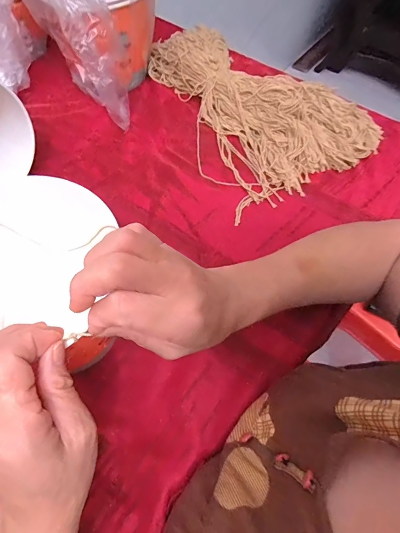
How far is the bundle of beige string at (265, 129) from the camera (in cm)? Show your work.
Edge pixels: (182, 31), (274, 207)
Actual span ≈ 31.3 cm
Span in the image = √((274 − 182)² + (207 − 31)²) = 199 px
Focal length ≈ 320 px
Distance = focal length × actual span / span in the image = 320 × 31.3 / 199 = 50.3 cm
